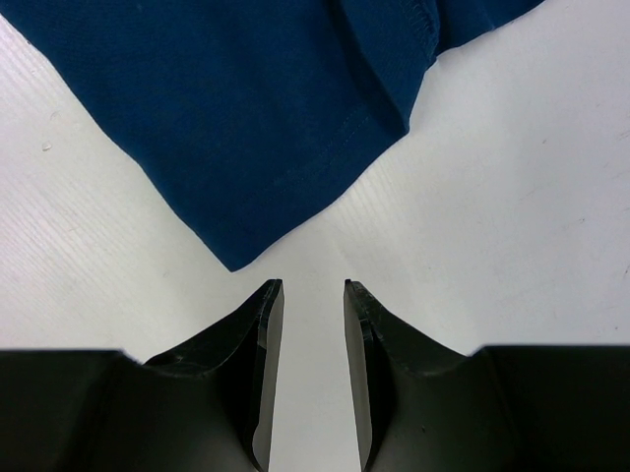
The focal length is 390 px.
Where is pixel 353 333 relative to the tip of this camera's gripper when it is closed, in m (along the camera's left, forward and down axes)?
(-0.011, -0.047, 0.005)

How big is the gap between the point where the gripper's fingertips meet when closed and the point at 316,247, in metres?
0.059

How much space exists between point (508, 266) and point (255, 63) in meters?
0.175

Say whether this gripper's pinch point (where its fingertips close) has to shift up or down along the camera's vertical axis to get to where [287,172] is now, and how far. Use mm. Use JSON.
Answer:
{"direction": "up", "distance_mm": 50}

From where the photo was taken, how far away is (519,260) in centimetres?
22.1

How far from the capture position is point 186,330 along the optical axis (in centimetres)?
22.3

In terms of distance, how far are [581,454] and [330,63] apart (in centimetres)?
16.3

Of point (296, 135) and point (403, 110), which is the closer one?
point (403, 110)

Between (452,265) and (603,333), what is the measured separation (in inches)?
5.05

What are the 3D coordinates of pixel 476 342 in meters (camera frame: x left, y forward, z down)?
(-0.106, 0.246, 0.069)

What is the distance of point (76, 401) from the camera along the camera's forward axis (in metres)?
0.031

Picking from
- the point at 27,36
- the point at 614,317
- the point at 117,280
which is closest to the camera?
the point at 27,36

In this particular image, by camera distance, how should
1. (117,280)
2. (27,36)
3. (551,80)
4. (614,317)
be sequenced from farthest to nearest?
(614,317), (117,280), (551,80), (27,36)

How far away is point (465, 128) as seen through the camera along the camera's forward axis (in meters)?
0.185

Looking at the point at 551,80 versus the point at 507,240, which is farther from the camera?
the point at 507,240

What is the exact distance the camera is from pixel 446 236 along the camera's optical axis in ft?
0.689

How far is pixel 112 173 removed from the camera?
0.180 metres

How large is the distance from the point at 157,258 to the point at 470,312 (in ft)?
0.599

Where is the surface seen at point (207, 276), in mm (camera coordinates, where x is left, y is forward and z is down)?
(56, 209, 23)

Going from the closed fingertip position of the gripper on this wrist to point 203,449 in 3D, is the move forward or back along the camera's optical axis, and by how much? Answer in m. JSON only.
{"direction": "back", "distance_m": 0.093}

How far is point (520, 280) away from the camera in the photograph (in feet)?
0.747

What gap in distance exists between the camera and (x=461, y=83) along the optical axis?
17.5 cm

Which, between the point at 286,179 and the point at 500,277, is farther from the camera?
the point at 500,277

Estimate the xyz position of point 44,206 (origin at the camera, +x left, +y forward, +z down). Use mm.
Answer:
(128, 184, -14)

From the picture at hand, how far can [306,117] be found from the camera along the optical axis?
0.571ft

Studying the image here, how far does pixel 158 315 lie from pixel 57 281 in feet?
0.178
